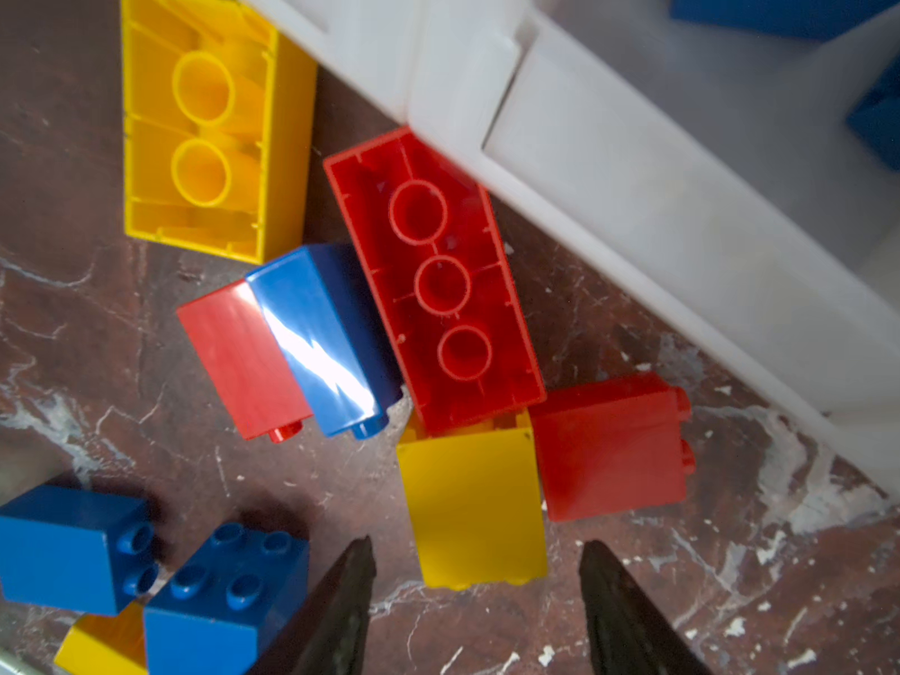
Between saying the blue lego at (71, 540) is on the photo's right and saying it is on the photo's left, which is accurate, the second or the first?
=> the second
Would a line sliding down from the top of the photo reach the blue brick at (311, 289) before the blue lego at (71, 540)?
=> yes
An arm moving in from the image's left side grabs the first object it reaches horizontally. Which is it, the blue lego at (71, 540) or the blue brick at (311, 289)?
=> the blue lego
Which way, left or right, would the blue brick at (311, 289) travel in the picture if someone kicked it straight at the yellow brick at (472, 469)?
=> right
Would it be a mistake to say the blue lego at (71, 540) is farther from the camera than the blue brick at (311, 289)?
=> no
